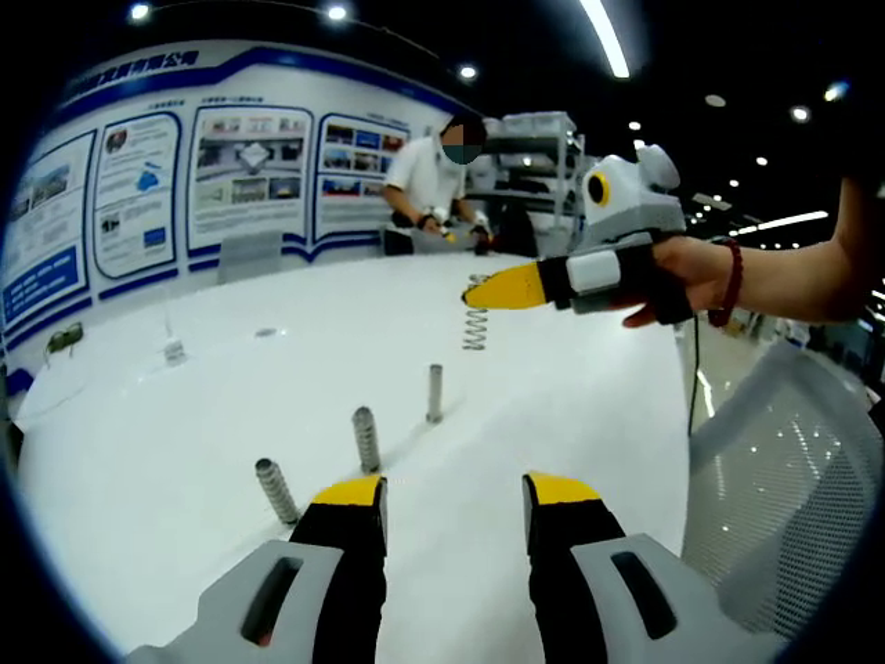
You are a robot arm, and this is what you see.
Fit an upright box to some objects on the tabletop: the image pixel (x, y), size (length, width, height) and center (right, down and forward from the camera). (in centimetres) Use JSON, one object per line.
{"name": "metal rod", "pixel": [364, 426], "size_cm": [1.5, 0.5, 5.6], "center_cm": [-5.5, 8.2, 19.9]}

